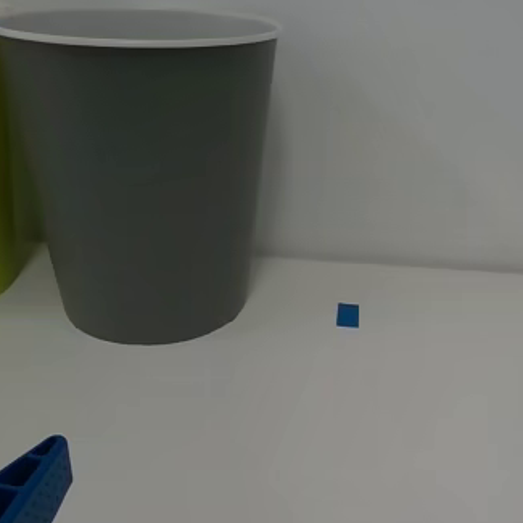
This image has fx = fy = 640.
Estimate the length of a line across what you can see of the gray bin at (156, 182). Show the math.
Actual size ≈ 28.4 cm
Edges: (124, 343), (131, 10)
Size in the image = √((131 − 124)² + (343 − 10)²) = 333 px
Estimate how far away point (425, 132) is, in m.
0.584
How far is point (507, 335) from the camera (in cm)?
53.4
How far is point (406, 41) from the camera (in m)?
0.548
